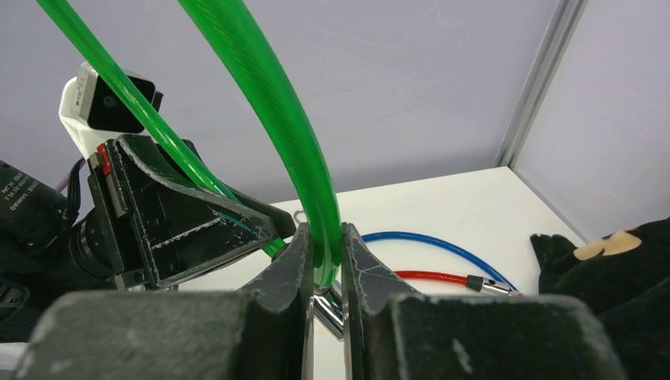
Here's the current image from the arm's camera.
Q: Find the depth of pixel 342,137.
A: Roughly 66.1 cm.
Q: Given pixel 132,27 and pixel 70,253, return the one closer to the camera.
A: Pixel 70,253, it seems.
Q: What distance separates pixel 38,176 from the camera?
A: It's roughly 56.2 cm from the lens.
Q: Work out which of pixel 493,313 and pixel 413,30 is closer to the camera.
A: Closer: pixel 493,313
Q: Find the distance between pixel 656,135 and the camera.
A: Pixel 656,135 sits about 50.2 cm away.
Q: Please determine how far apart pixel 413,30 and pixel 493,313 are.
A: approx 60.2 cm
